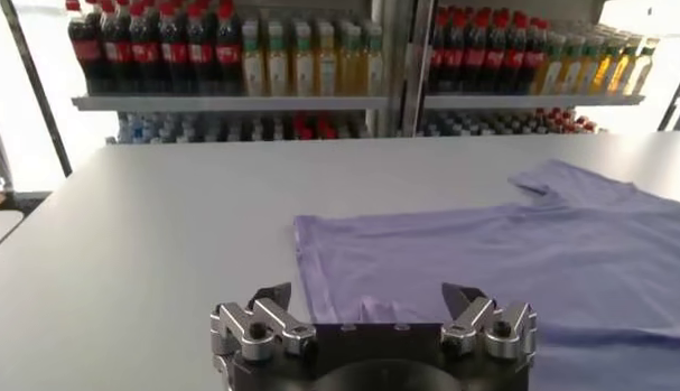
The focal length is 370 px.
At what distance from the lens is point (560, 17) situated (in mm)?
1489

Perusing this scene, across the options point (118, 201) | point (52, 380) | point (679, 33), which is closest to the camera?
point (52, 380)

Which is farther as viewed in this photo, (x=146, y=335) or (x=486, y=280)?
(x=486, y=280)

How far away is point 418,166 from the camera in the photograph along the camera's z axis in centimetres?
57.7

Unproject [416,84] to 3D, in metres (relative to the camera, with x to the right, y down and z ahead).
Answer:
(0.214, -0.311, 1.031)

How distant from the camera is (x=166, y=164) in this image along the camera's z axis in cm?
54.5

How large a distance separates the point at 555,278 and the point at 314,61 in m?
0.91

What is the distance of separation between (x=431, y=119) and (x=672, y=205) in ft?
3.11

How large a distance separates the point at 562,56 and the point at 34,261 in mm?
1424

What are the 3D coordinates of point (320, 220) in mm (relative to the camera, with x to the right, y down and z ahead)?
(-22, 29, 438)

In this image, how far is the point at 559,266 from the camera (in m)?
0.38

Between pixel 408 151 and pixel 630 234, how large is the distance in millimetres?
325

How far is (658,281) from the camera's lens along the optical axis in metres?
0.36

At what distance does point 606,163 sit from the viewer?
2.062 feet

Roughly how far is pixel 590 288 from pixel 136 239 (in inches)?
18.39

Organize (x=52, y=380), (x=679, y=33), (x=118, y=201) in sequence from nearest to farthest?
(x=52, y=380) → (x=118, y=201) → (x=679, y=33)

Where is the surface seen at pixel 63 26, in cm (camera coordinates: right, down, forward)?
(-104.1, -63.6, 140.0)

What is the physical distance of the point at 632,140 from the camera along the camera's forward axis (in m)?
0.73

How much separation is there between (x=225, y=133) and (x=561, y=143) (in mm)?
983

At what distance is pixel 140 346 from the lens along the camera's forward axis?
0.29m

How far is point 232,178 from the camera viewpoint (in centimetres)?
51.5

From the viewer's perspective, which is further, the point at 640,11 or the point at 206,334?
the point at 640,11
